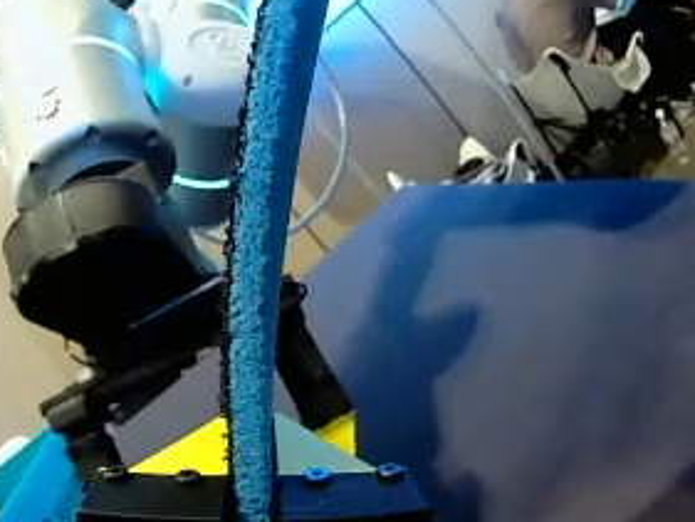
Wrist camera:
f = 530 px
Q1. At what distance from the camera does the surface at (x=25, y=308) appear? (in mm)
A1. 168 mm

Q2. From this vantage point, how far off is the surface at (x=661, y=508)? (in mm)
A2. 194 mm

Q3. I want the one farther from the camera, the surface at (x=510, y=426) or the surface at (x=602, y=119).
A3. the surface at (x=602, y=119)

Q4. does the surface at (x=671, y=308) sit further than 550 mm away from the lens
Return a boolean.
A4. false

Q5. Report the depth value at the surface at (x=305, y=265). (in mm)
A5. 2349 mm

Q6. Work out how far the surface at (x=426, y=127) is from the camera's viewpoint. (in mm)
A6. 2168 mm

